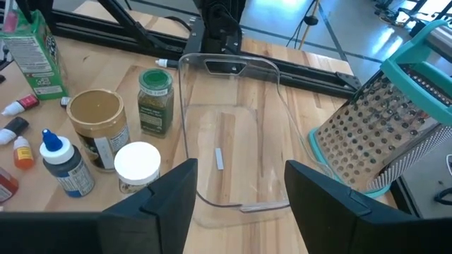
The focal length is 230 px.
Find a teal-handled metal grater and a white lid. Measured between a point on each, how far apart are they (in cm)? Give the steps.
Teal-handled metal grater: pixel (385, 129), depth ~ 31.5 cm
White lid: pixel (137, 158), depth ~ 23.4 cm
Gap in the image plane ~ 31.3 cm
Depth gap = 31.5 - 23.4 = 8.1 cm
Distance = sqrt(gap in the image plane**2 + depth gap**2) = sqrt(31.3**2 + 8.1**2) = 32.3 cm
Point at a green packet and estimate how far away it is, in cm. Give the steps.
Position in the image: (30, 42)
Edge pixels: (17, 64), (56, 44)
Size in pixels = sqrt((56 - 17)**2 + (64 - 44)**2) = 44 px
True size ~ 6.6 cm
Distance from the camera = focal length * true size / size in pixels = 230 * 6.6 / 44 = 34.5 cm
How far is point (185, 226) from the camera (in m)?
0.086
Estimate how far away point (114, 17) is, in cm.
45.3
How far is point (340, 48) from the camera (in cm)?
274.3
